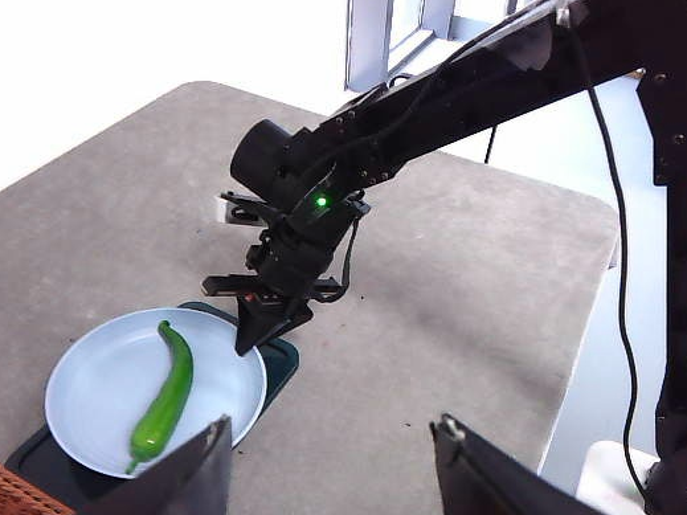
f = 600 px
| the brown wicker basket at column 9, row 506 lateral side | left |
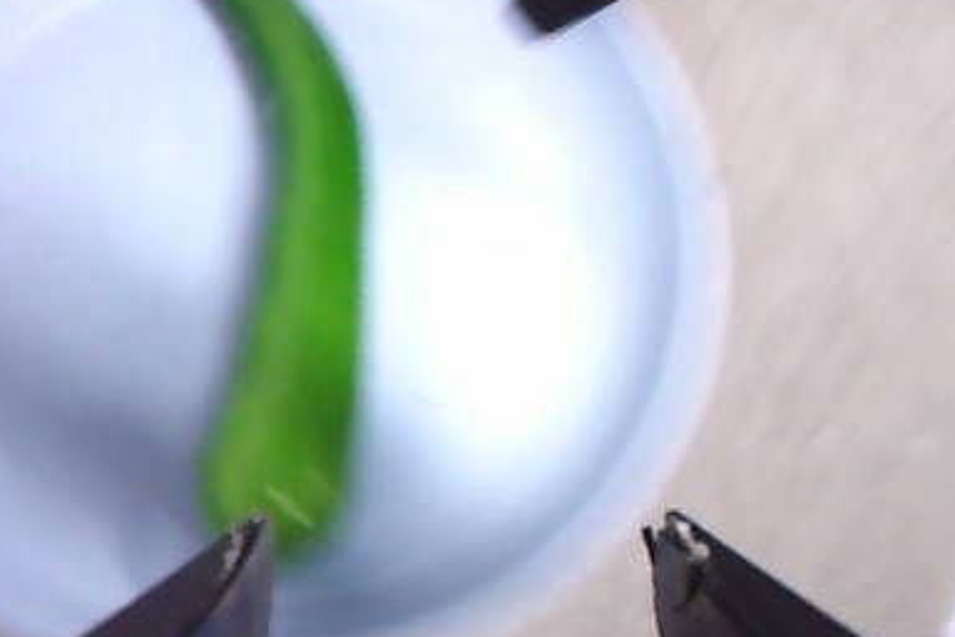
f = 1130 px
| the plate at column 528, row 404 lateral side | right |
